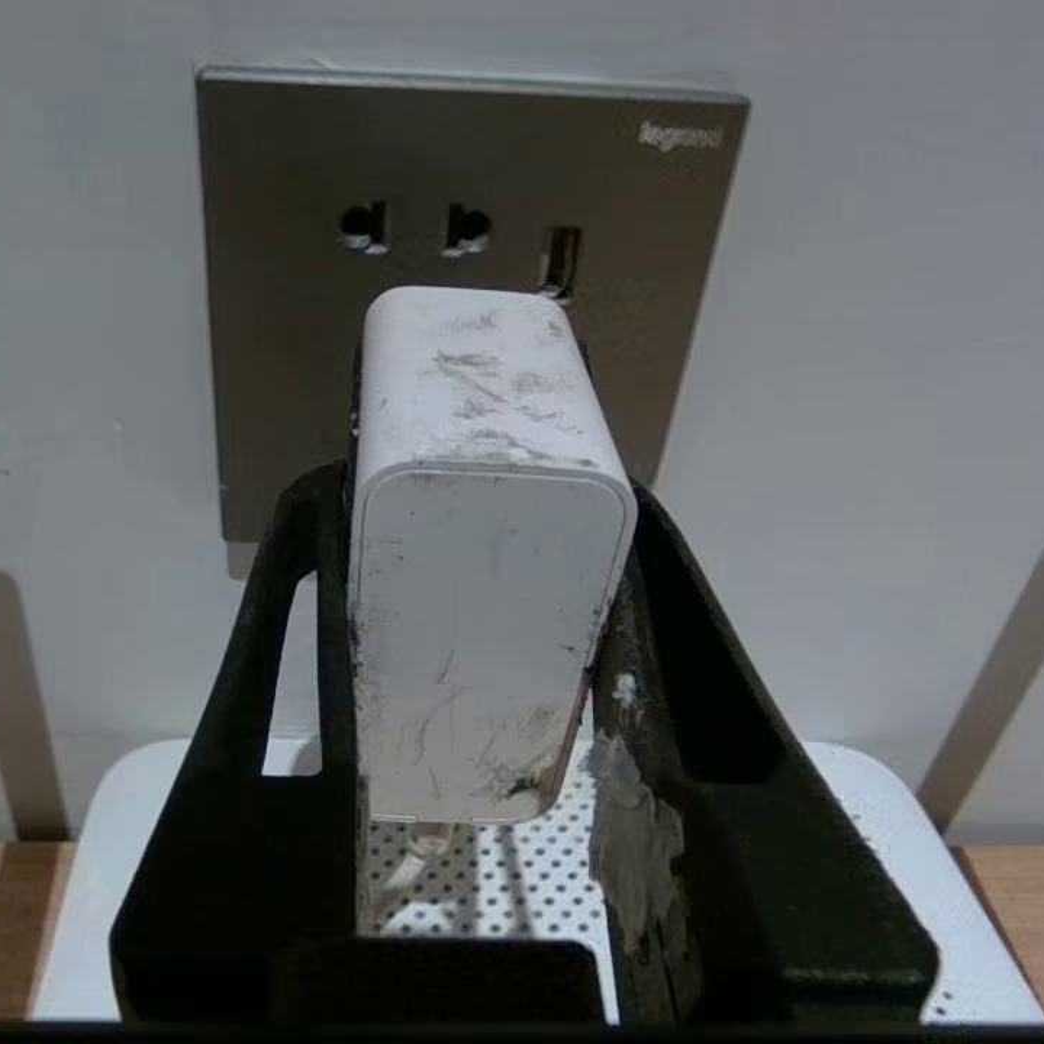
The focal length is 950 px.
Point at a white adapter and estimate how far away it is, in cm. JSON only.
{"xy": [492, 490], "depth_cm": 9.4}
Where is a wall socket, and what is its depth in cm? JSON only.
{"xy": [537, 186], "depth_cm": 16.3}
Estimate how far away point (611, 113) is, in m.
0.157
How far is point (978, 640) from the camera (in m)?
0.242
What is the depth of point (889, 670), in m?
0.246
